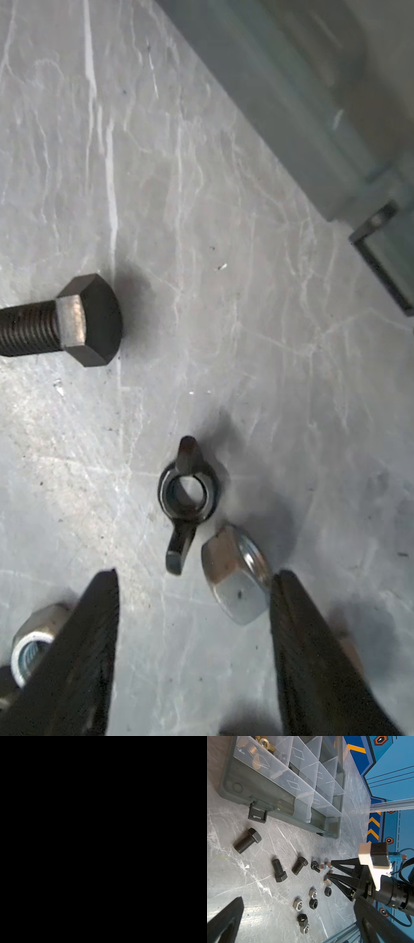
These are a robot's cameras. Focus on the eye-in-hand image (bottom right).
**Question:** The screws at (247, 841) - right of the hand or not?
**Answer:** no

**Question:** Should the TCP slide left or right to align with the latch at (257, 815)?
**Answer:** Left, that's it.

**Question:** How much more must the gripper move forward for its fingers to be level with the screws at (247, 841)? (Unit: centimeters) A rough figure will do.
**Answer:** Something like 10 centimeters.

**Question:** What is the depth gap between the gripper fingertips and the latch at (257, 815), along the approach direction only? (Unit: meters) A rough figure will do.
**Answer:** That'd be 0.11 meters.

